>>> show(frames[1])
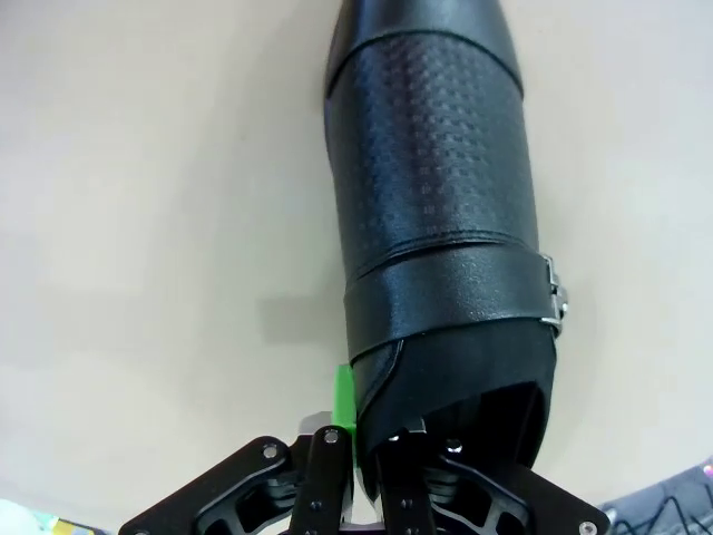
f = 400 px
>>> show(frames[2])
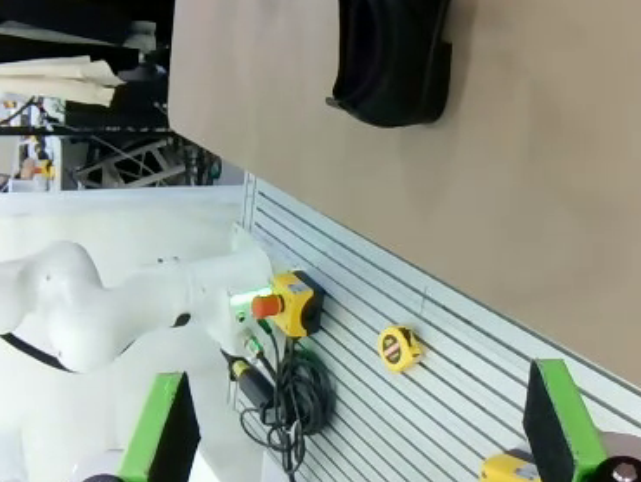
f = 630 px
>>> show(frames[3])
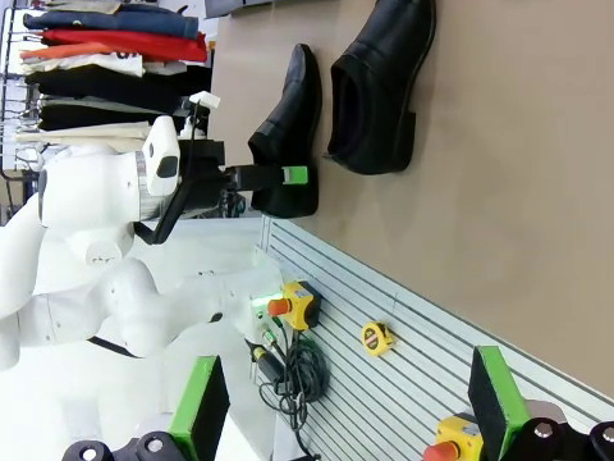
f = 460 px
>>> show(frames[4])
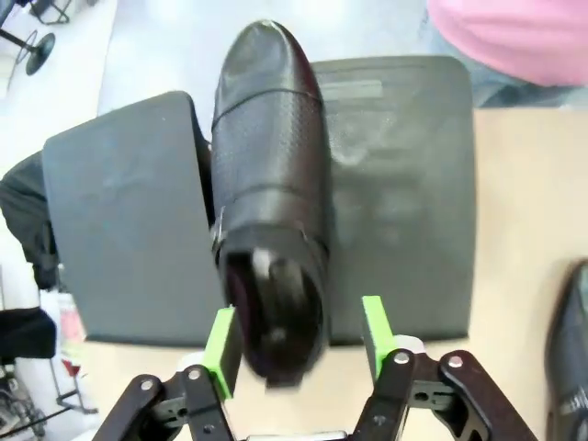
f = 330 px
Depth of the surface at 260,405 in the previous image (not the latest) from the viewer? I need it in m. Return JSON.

{"estimate_m": 1.299}

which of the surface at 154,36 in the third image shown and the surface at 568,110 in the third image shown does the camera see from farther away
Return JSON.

{"estimate": "surface at 154,36 in the third image shown"}

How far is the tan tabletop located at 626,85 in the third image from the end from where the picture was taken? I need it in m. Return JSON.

{"estimate_m": 0.384}

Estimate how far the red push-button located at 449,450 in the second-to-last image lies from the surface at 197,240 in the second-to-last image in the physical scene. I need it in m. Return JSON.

{"estimate_m": 1.830}

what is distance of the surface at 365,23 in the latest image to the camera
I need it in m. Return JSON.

{"estimate_m": 1.246}

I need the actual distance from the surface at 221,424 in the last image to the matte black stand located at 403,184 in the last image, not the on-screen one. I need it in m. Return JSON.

{"estimate_m": 0.225}

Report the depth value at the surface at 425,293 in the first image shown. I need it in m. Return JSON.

{"estimate_m": 0.100}

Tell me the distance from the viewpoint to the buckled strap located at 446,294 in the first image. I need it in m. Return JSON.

{"estimate_m": 0.098}

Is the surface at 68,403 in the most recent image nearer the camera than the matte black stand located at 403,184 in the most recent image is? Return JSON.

{"estimate": false}

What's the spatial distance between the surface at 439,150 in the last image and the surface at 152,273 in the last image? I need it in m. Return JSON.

{"estimate_m": 0.286}

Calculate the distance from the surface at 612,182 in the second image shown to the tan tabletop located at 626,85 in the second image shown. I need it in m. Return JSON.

{"estimate_m": 0.068}

